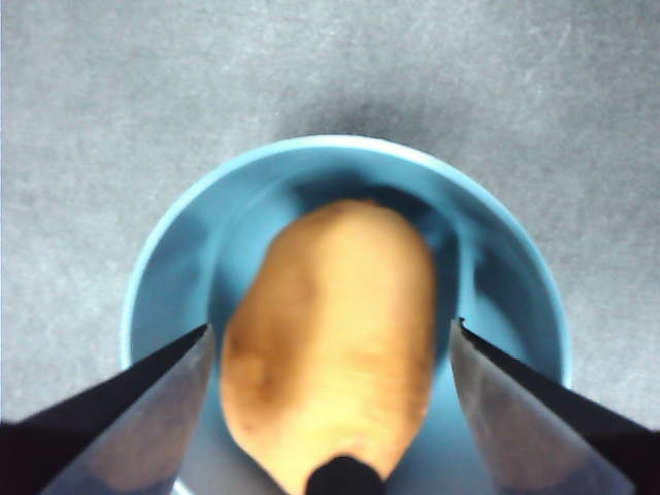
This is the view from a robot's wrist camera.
gripper has to go right for the blue bowl at [175, 248]? (Y/N)
N
In the wrist camera's image, what's the vertical gap between the blue bowl at [175, 248] and the gripper's pointing direction in cm?
up 2.2 cm
tool tip to the potato at [336, 341], distance please
Use cm.
1.6 cm
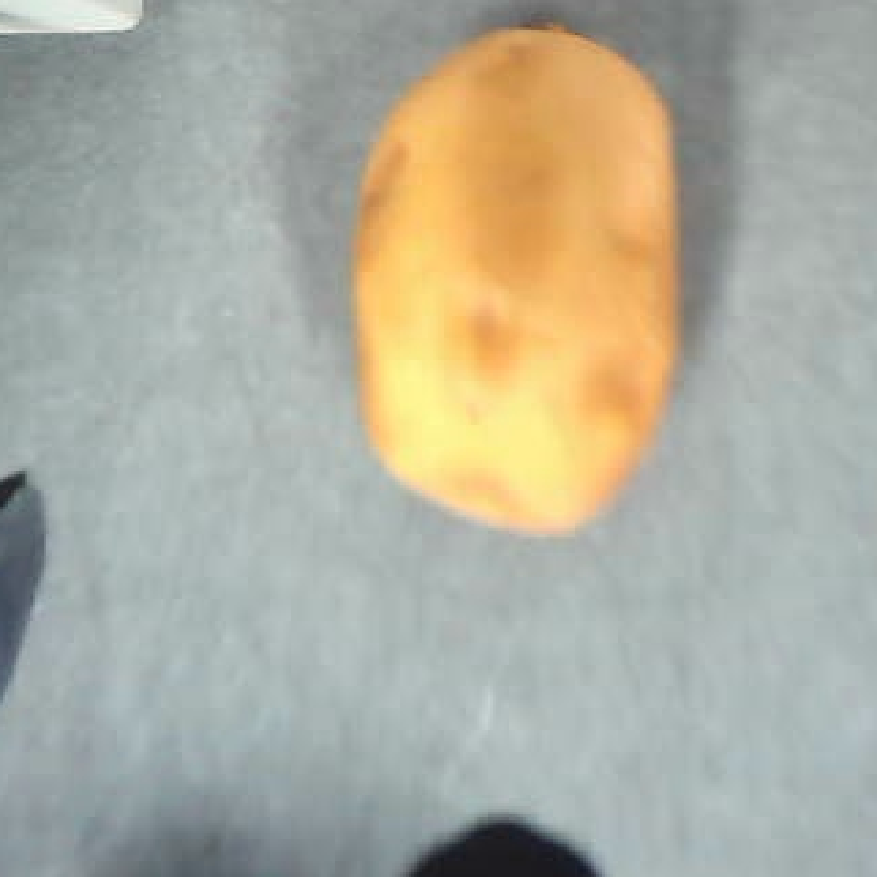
tool tip to the orange-brown potato at [518, 276], distance please
Use cm.
8.8 cm
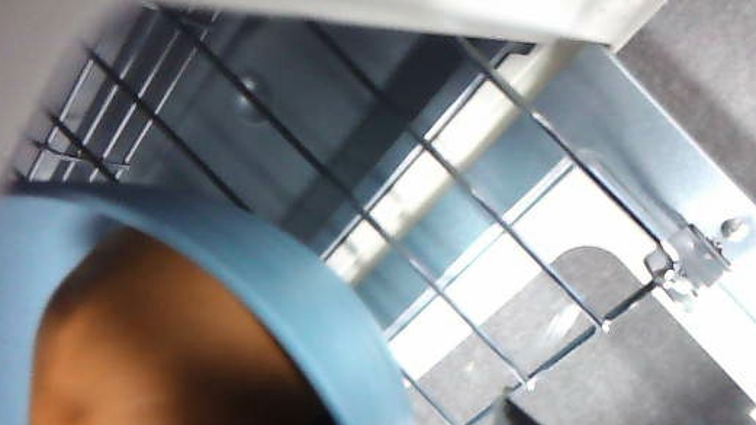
tool tip to the potato at [147, 379], distance please
Use cm.
5.4 cm
